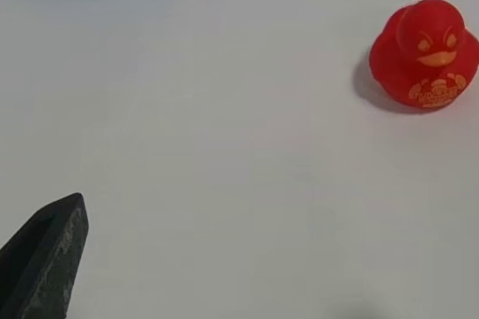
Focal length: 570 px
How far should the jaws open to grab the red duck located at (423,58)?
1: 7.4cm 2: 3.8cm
2
